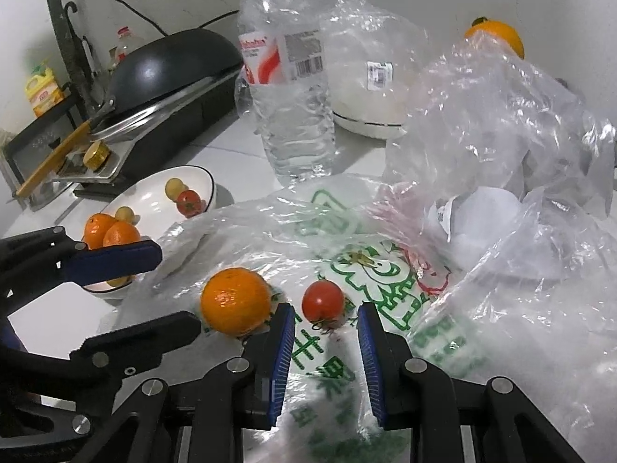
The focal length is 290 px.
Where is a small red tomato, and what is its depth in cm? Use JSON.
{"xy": [323, 303], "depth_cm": 16.1}
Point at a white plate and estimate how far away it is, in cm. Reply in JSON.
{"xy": [156, 212], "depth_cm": 28.6}
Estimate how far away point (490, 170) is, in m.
0.15
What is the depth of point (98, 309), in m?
0.20
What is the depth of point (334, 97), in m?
0.30
